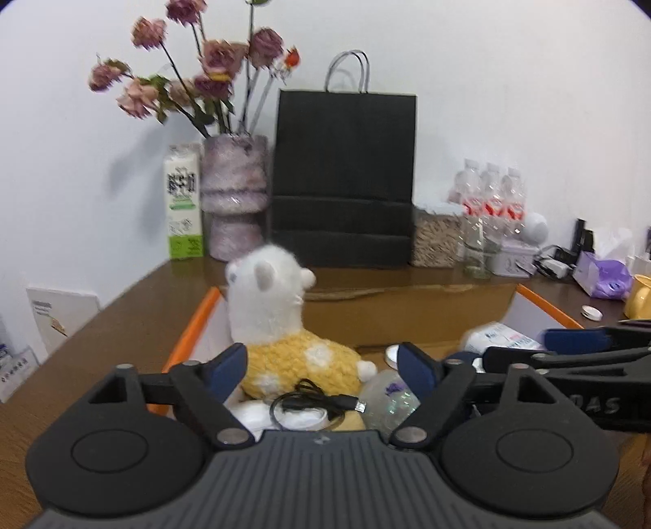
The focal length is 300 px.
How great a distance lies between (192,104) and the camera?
46.4cm

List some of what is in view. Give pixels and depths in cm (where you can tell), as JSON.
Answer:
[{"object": "purple tissue pack", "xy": [602, 277]}, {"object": "clear bottle", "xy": [387, 401]}, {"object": "orange-edged cardboard box", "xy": [191, 326], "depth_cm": 20.1}, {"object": "milk carton", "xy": [183, 204], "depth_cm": 54.6}, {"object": "black paper bag", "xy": [346, 175], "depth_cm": 51.7}, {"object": "coiled black USB cable", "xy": [313, 403]}]

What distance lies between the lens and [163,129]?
582 mm

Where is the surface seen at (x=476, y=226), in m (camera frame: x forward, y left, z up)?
(0.553, -0.309, 0.091)

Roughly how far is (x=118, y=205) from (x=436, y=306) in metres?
0.758

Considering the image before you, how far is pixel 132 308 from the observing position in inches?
14.49

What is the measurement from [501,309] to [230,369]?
1.016 ft

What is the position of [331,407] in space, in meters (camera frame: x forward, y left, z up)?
(0.182, -0.005, -0.086)

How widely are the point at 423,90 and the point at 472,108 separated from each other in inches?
4.86

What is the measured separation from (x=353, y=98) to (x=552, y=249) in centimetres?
63.6

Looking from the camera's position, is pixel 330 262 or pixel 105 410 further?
pixel 330 262

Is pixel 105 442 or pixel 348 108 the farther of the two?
pixel 348 108

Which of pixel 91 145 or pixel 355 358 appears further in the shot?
pixel 91 145

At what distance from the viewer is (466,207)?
21.61 inches

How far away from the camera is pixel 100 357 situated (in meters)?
0.257

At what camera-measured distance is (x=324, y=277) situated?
0.518 m

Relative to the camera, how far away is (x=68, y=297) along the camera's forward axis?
2.371ft

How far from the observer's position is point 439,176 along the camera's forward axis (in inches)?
24.23
